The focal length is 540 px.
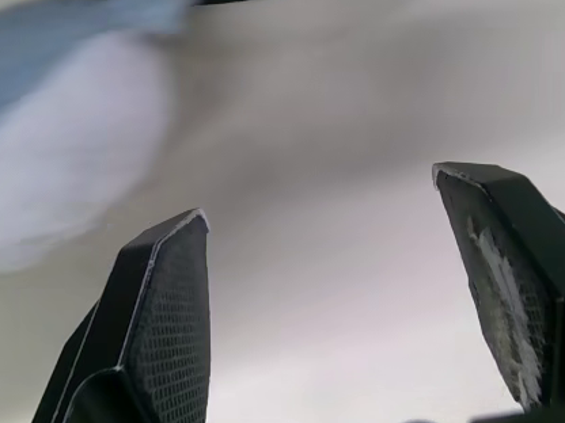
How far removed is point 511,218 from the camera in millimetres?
71

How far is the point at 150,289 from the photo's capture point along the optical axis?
72mm

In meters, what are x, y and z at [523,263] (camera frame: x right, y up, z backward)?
(0.030, -0.006, -0.067)

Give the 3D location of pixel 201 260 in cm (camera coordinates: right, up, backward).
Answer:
(-1.5, -0.9, -10.0)

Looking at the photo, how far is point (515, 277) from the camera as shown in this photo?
0.07 m

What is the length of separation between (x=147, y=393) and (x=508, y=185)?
2.23 inches

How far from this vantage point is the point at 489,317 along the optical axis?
0.272 ft

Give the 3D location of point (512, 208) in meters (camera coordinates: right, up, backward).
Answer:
(0.031, 0.000, -0.073)

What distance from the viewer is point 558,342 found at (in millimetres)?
64

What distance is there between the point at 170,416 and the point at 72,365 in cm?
1.5

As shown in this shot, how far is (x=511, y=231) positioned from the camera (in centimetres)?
7.0

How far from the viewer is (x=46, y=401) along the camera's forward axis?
0.06 m

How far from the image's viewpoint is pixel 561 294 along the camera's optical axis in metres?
0.06

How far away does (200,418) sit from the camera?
3.33 inches
